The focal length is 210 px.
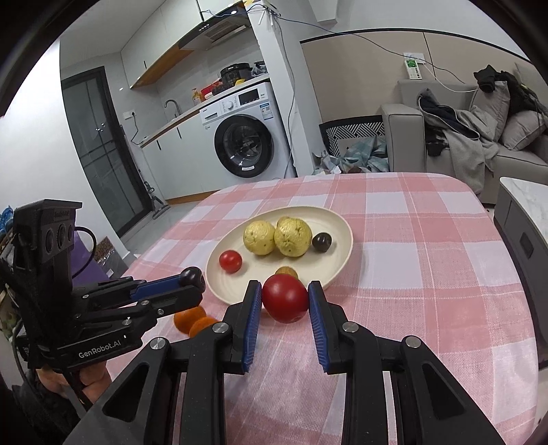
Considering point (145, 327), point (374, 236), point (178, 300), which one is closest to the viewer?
point (145, 327)

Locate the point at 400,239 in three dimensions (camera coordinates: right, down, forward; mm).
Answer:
(154, 3, 247)

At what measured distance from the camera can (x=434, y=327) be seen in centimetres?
14.2

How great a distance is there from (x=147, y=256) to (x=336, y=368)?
473 millimetres

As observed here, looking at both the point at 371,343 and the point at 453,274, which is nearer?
the point at 371,343

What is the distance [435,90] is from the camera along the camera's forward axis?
85.9 cm

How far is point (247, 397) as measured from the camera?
0.463ft

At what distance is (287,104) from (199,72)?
138.0 centimetres

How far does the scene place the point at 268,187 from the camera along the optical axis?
20.67 inches

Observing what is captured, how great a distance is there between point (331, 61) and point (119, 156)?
232.0 centimetres

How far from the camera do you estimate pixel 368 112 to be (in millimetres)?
1373

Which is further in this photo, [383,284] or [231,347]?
[383,284]

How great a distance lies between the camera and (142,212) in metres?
2.034

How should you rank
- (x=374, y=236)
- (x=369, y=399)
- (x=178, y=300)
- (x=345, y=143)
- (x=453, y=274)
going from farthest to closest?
(x=345, y=143) → (x=374, y=236) → (x=453, y=274) → (x=178, y=300) → (x=369, y=399)

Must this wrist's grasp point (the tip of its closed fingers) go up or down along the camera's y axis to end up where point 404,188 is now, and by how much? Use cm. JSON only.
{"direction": "up", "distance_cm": 13.0}

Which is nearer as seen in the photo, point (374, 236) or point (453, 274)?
point (453, 274)

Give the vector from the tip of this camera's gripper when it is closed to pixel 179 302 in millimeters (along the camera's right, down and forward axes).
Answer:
(-83, 15, 15)

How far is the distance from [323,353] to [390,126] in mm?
1035

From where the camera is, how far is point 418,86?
0.957m

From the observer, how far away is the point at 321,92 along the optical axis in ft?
4.626

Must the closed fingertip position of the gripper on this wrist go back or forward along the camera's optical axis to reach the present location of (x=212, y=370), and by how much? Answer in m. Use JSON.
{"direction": "back", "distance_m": 0.073}

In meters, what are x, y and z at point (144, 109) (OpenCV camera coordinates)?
(-1.670, -1.518, 1.733)

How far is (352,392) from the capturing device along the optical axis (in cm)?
4.7

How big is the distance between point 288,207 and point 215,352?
0.948 feet

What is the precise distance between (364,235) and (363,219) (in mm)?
41

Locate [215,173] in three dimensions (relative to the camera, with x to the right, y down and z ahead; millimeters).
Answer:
(-597, -552, 1695)

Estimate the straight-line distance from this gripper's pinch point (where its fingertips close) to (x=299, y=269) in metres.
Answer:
0.126
